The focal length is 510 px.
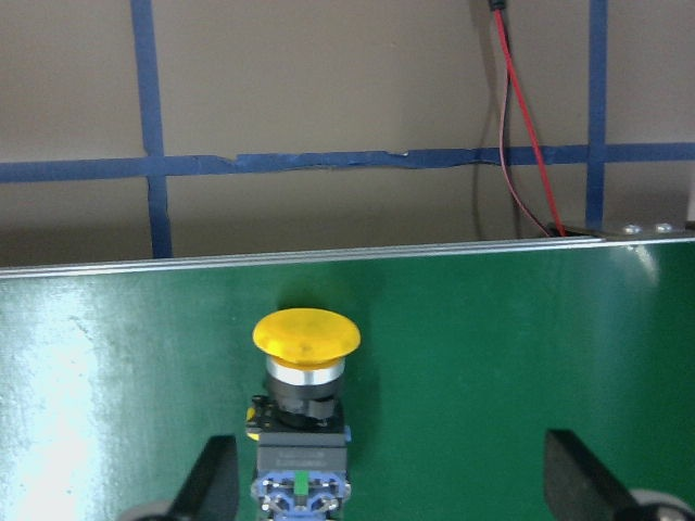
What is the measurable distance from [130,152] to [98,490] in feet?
0.520

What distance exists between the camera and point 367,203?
0.890ft

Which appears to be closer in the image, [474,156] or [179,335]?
[179,335]

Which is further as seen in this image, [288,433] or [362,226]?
[362,226]

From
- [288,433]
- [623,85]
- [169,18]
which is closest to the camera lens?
[288,433]

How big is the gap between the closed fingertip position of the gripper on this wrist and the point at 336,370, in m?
0.047

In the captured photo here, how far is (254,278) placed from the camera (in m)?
0.203

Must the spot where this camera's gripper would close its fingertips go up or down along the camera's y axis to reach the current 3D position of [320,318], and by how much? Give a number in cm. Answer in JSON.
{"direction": "up", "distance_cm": 3.4}

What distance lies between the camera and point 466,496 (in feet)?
0.733

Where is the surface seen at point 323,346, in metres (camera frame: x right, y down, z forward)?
(-0.010, 0.033, 0.195)

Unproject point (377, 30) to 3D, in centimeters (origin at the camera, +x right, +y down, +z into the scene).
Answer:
(1.4, -11.8, 25.9)

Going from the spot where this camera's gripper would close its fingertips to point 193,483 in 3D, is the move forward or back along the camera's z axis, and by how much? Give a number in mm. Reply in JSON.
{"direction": "back", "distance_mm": 43}

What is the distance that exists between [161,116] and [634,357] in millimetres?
252

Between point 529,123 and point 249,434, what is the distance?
0.690 feet

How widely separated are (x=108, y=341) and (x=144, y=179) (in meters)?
0.094

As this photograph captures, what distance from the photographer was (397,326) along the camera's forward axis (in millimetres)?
212

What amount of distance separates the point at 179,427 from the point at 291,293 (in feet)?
0.239

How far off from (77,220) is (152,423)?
0.386 ft

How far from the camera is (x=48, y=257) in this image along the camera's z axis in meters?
0.261

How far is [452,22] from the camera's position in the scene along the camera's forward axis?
0.856ft

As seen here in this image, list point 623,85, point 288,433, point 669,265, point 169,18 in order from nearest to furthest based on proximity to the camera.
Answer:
point 288,433, point 669,265, point 169,18, point 623,85

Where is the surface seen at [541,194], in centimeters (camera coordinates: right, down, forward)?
(10.6, -3.6, 27.8)

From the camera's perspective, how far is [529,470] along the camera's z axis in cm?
22.5

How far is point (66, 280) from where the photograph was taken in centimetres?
19.8

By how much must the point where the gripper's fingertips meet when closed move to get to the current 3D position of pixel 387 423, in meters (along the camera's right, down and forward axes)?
(0.004, 0.012, 0.057)

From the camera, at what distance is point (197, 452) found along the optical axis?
0.211 metres

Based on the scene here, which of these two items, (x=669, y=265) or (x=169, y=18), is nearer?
(x=669, y=265)
